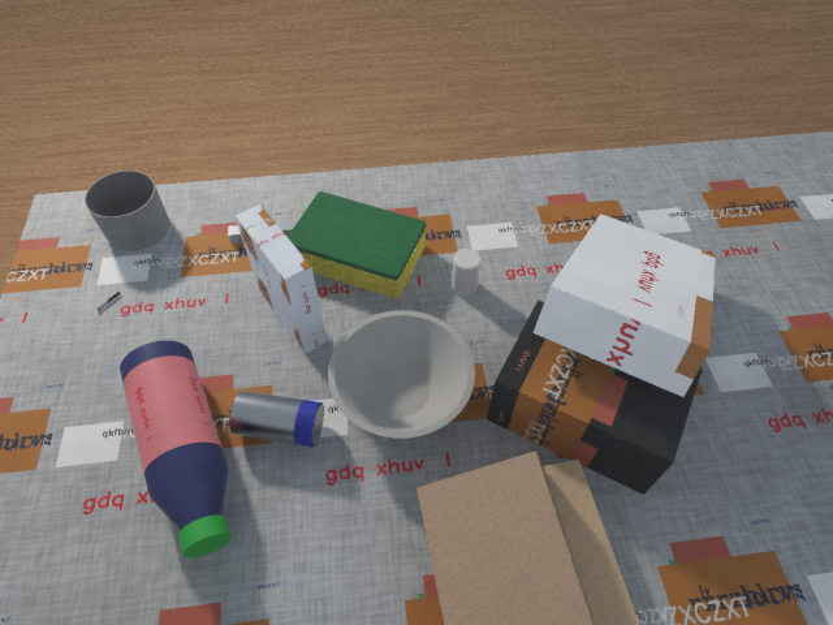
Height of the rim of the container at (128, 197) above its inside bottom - 1.6 inches
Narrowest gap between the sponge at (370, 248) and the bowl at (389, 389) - 1.6 inches
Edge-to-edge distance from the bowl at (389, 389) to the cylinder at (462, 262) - 2.2 inches
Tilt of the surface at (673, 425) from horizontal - 0 deg
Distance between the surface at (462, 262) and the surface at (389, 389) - 4.9 inches
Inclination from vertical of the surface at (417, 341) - 40 deg
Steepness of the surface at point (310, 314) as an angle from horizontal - 90 deg
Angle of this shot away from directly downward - 35 deg
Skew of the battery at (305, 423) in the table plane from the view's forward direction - 81 deg
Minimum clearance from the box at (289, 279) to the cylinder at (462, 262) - 4.7 inches
